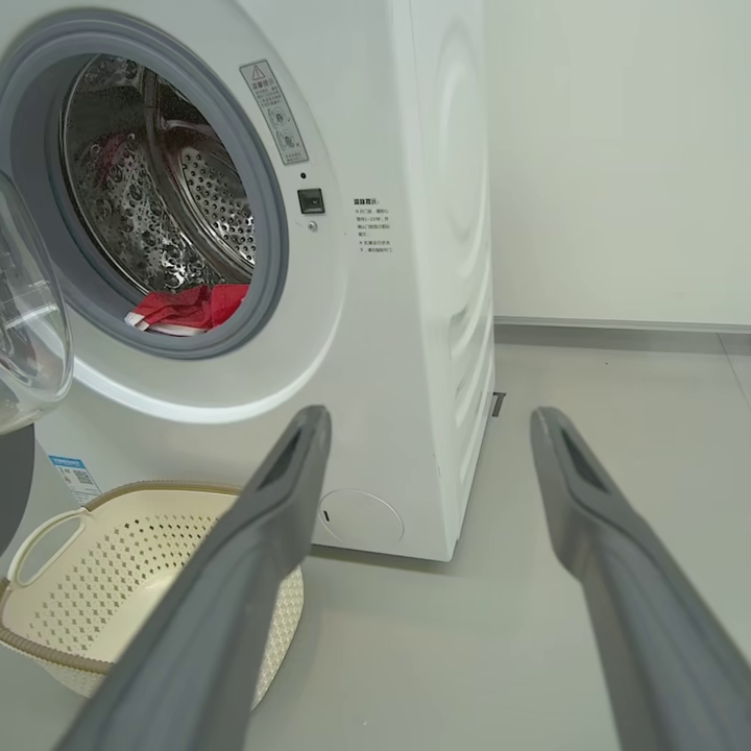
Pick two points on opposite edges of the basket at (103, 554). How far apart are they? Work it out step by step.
True size ~ 22.0 cm
Edges: (29, 656), (156, 483)
Apparent size = sqrt((156 - 29)**2 + (656 - 483)**2) = 215 px
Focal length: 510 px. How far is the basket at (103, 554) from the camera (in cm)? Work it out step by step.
Distance from the camera = focal length * true size / apparent size = 510 * 22.0 / 215 = 52.2 cm
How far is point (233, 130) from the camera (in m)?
0.406
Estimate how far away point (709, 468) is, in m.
0.702
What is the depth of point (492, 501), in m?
0.702
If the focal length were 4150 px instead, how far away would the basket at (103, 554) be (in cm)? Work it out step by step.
Distance from the camera = focal length * true size / apparent size = 4150 * 22.0 / 215 = 424.7 cm
